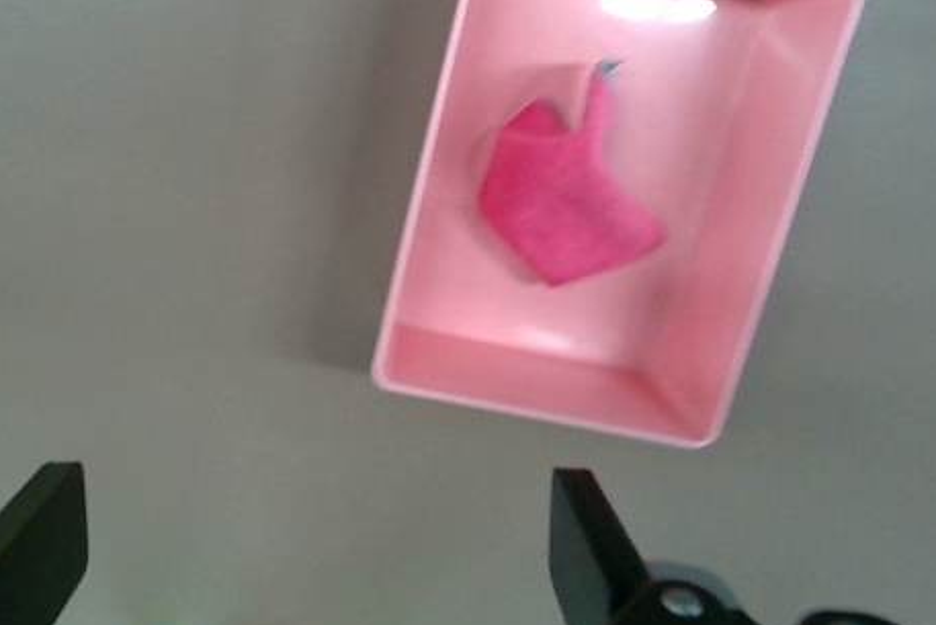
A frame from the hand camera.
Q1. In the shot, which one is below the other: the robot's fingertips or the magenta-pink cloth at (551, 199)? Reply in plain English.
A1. In the shot, the robot's fingertips are below the magenta-pink cloth at (551, 199).

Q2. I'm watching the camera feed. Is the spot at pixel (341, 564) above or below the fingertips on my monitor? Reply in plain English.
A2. In the image, the spot at pixel (341, 564) is below the fingertips.

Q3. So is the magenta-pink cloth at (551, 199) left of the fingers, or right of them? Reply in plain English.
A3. The lateral correction needed for the magenta-pink cloth is to the right.

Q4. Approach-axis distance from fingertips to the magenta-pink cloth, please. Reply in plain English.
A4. In the pointing direction, the distance still to close between the jaws and the magenta-pink cloth is 37.3 cm.

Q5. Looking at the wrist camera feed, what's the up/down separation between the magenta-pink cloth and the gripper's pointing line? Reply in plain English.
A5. On the wrist cam picture, the magenta-pink cloth is away from where the fingers aim, vertically, by 1.5 cm up.

